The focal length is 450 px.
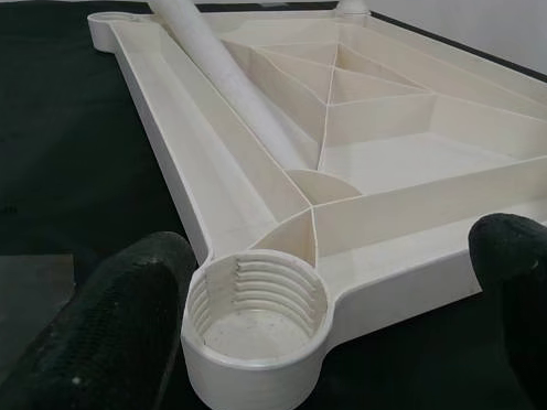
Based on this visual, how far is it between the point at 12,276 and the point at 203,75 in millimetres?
193

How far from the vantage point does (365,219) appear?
0.644 feet

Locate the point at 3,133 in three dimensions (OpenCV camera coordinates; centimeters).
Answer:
(-17.7, -4.7, 30.6)

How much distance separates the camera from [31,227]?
226mm

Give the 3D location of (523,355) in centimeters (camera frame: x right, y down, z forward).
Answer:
(4.3, 2.6, 7.6)

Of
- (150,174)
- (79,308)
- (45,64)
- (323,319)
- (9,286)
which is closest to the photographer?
(79,308)

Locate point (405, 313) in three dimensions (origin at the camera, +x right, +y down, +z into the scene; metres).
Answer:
(0.051, 0.042, 0.173)

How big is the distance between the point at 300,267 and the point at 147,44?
35.6cm

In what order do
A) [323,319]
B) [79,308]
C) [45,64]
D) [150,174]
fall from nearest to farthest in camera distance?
1. [79,308]
2. [323,319]
3. [150,174]
4. [45,64]

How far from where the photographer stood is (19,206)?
240 mm

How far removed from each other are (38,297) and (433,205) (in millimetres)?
176

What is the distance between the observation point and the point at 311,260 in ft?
0.57

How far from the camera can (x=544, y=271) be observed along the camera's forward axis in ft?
0.23

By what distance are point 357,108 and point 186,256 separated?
0.24m

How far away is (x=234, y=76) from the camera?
0.31 meters

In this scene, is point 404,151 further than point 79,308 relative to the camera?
Yes

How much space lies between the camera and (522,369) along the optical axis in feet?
0.25

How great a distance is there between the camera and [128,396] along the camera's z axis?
0.221 feet

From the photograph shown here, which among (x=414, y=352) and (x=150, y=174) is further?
(x=150, y=174)

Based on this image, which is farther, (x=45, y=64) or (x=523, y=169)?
(x=45, y=64)

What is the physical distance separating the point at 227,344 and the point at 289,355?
2.1 cm

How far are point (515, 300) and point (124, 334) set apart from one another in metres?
0.07

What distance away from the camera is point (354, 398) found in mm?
154
